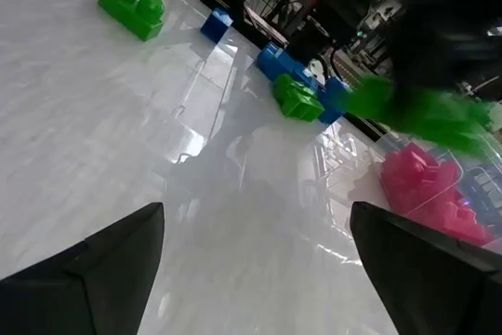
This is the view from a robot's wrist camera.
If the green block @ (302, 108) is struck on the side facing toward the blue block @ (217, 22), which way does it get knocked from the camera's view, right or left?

Right.

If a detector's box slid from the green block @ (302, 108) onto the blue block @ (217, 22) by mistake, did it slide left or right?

Left.

